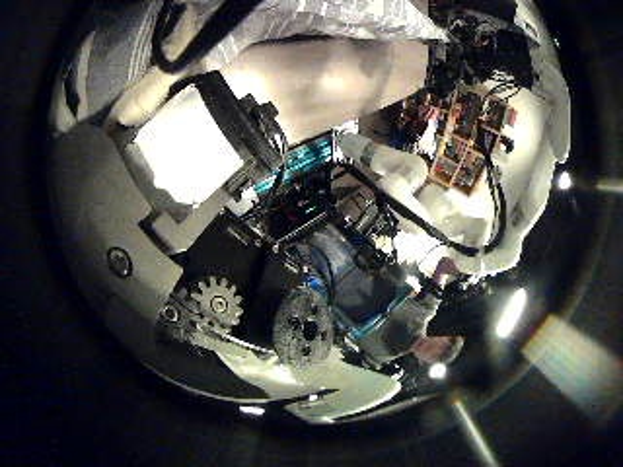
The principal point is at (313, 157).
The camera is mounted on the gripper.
[request] How far away from the viewer does the surface at 293,76 sit?
[reply] 28 cm
[request] Would you say the surface at 326,158 lies more than 20 cm from where the camera is? (yes/no)
[reply] yes
[request] Tell me if the surface at 421,139 is beyond 300 cm from the camera. (yes/no)
[reply] no
[request] Say the depth of the surface at 361,82.
[reply] 39 cm
[request] Find the difference in distance from the camera, the surface at 400,174 versus the surface at 294,71.
[reply] 8 cm
